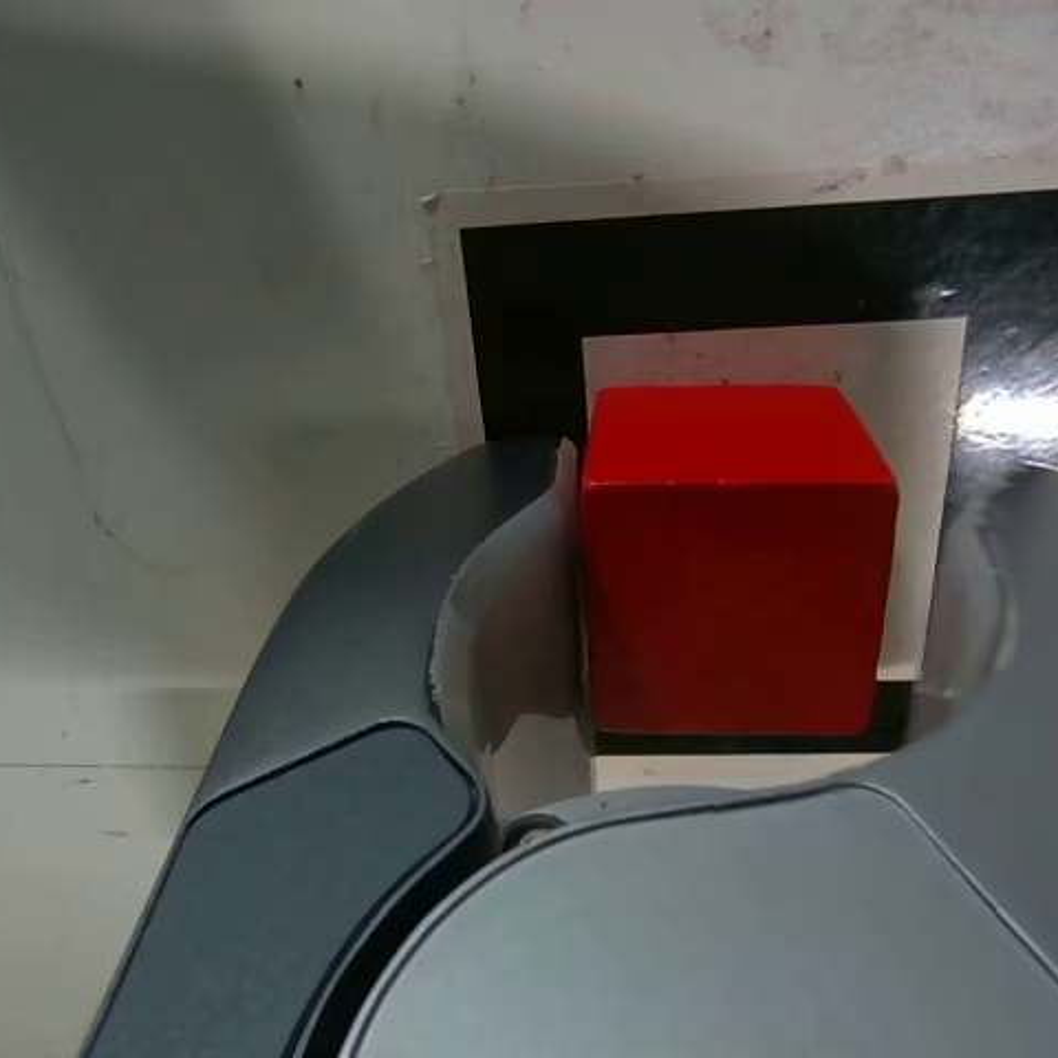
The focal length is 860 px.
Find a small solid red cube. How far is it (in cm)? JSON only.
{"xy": [737, 516], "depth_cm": 10.7}
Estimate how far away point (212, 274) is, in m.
0.141
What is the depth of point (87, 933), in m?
0.222
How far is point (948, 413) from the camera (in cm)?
14.2
